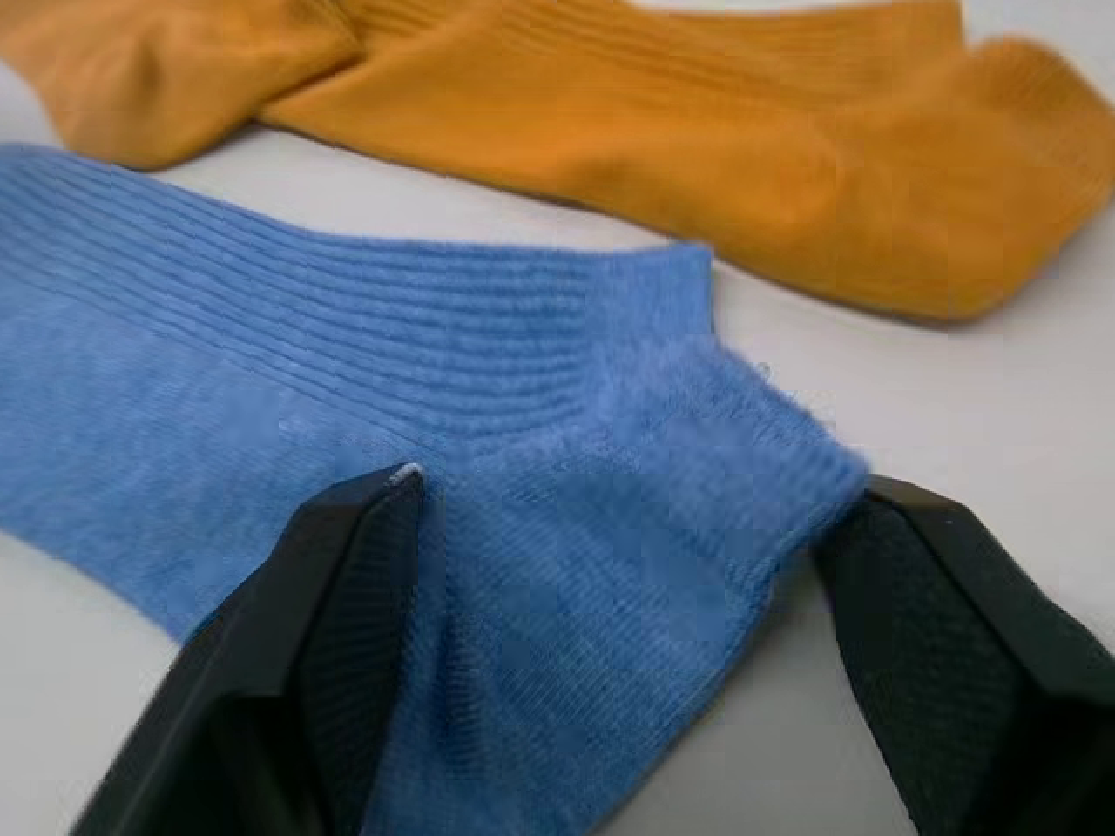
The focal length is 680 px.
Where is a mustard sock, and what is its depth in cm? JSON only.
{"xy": [919, 195], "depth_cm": 11.0}
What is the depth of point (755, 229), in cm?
11.5
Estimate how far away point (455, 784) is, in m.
0.081
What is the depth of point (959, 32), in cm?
14.5
